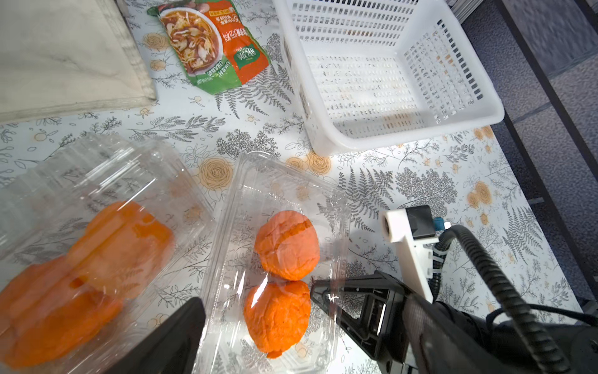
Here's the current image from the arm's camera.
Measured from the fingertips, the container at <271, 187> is 0.198 m away.
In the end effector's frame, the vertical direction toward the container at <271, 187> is down.
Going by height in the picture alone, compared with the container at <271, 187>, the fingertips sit lower.
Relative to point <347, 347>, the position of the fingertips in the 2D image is higher.
